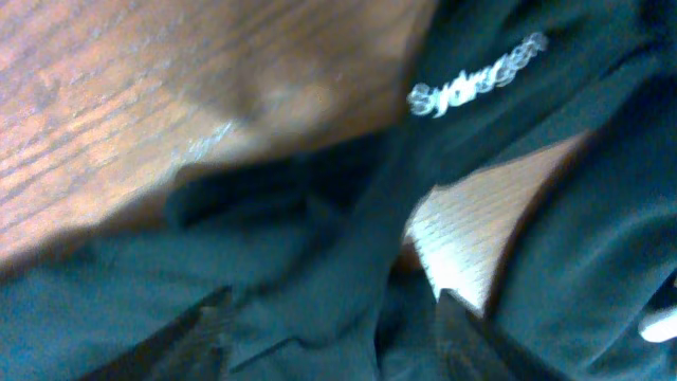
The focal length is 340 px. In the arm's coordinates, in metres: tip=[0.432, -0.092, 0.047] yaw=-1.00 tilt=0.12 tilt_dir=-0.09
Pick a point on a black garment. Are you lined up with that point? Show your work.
Black garment: pixel (282, 234)
Spot straight below the gripper: (327, 238)
Offset right in the picture: about -0.018 m
Offset up in the picture: about 0.002 m
Picture right, in the arm's axes = (cos(yaw), sin(yaw)) = (cos(-1.00), sin(-1.00)) = (0.540, -0.841)
Picture up, in the arm's axes = (-sin(yaw), cos(yaw)) = (0.841, 0.540)
Move = offset right * picture right + offset up * picture up = -0.018 * (0.540, -0.841) + 0.002 * (0.841, 0.540) = (-0.008, 0.016) m
Goal = tip + move = (0.432, -0.092) + (-0.008, 0.016) = (0.424, -0.076) m
Length of the move = sqrt((-0.008)^2 + 0.016^2) = 0.018 m
Lined up (within 0.02 m)? 0.018 < 0.02, so yes
